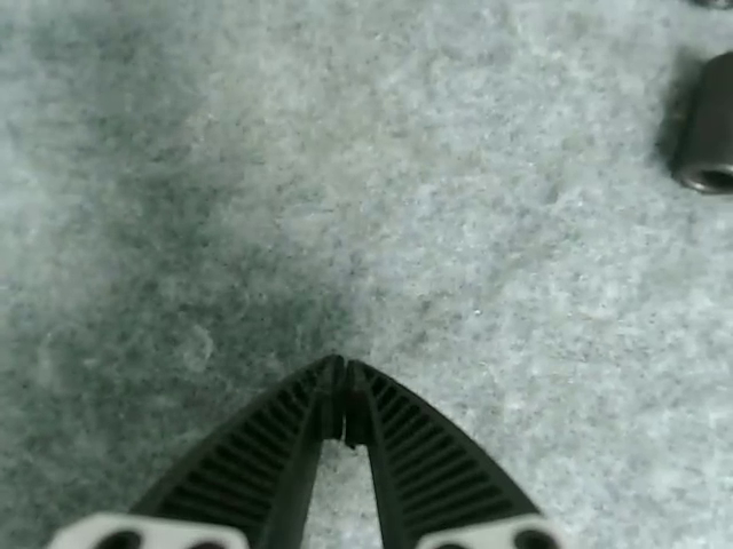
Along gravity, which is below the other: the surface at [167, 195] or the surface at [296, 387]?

The surface at [167, 195].

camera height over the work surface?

13.6 centimetres.

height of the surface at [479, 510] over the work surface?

5.1 centimetres.

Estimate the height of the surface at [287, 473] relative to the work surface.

4.4 centimetres.

